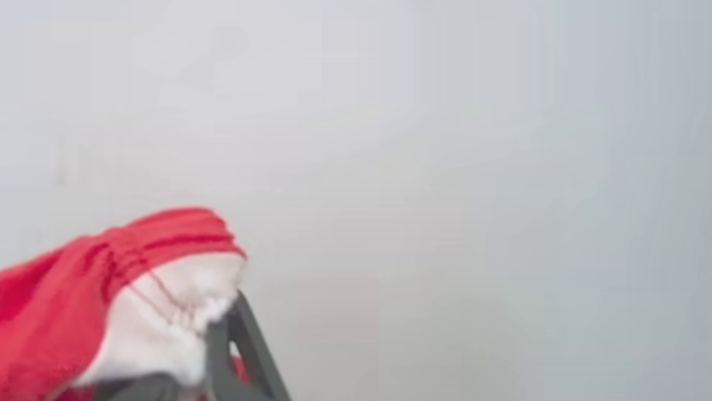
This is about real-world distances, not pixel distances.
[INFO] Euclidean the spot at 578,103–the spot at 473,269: 4 inches.
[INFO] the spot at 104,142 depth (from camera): 14 inches.
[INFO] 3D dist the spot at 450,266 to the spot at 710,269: 5 inches.
